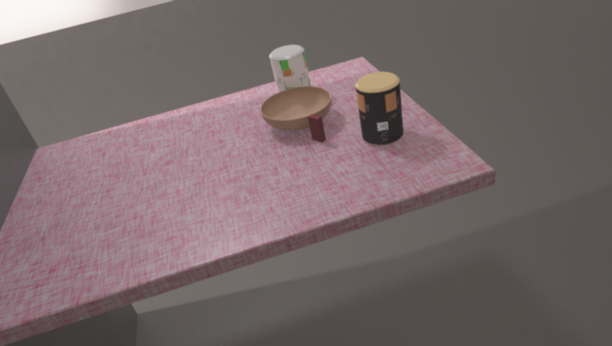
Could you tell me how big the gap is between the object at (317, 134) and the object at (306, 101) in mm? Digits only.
6

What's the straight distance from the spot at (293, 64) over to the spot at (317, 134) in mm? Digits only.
189

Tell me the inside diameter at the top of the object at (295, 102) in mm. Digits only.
138

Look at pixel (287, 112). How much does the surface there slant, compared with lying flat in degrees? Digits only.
27

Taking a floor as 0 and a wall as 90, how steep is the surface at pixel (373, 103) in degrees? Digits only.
90

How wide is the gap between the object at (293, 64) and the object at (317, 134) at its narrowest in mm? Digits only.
153

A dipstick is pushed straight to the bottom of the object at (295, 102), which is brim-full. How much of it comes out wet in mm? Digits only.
43

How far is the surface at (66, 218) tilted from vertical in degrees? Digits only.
90

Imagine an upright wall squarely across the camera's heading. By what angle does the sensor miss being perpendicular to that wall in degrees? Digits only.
56

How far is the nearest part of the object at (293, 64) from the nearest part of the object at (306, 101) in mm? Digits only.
9

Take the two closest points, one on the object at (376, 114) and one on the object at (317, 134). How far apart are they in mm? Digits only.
68

